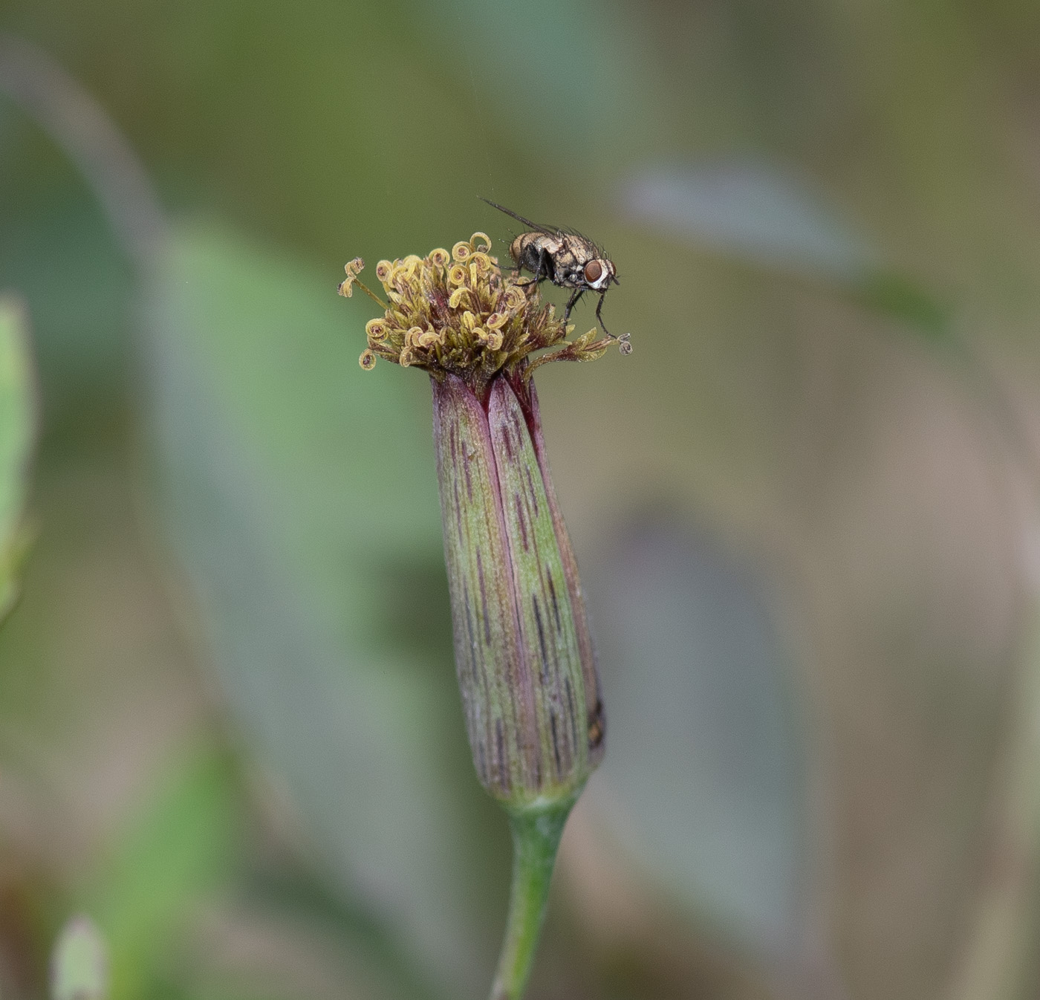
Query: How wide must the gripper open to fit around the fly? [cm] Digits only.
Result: 0.3
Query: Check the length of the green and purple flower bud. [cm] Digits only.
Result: 2.4
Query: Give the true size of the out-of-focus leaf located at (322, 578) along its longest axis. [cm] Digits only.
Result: 4.2
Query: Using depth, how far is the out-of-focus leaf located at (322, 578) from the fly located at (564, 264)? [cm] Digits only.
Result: 2.2
